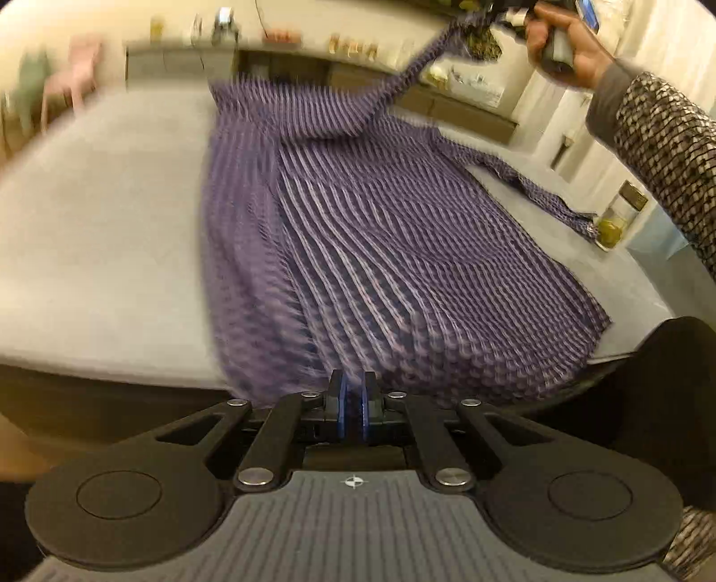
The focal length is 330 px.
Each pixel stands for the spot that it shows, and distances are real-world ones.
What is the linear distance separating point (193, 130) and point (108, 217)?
8.98 inches

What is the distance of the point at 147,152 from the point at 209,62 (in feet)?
4.475

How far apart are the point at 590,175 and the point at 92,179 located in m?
2.406

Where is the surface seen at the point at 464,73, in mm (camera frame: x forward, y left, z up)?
(1701, -713, 1478)

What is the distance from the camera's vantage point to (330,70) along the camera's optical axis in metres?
1.403

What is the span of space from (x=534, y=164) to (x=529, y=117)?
4.639ft

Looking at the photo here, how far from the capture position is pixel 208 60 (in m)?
1.188

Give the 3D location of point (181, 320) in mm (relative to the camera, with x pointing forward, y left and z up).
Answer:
(201, 113, -11)

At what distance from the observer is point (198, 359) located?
7.37 inches

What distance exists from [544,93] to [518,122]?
0.930 feet

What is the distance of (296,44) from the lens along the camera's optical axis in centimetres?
134.3

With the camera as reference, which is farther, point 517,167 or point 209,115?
point 517,167

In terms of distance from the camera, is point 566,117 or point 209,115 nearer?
point 209,115

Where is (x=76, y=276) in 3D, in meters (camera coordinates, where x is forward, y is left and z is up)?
(0.195, 0.215, 0.021)

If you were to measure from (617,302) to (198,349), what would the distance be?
51.7 centimetres

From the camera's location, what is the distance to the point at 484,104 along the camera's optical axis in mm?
1679

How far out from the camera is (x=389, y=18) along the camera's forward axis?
1413 mm

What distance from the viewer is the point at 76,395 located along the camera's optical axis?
0.149 metres

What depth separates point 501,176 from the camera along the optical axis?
564 mm

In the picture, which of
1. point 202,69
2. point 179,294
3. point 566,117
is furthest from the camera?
point 566,117

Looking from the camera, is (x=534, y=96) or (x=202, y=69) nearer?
(x=202, y=69)

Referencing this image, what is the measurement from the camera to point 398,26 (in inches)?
57.33

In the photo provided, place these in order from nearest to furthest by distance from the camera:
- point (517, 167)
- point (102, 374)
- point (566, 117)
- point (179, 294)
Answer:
point (102, 374) → point (179, 294) → point (517, 167) → point (566, 117)
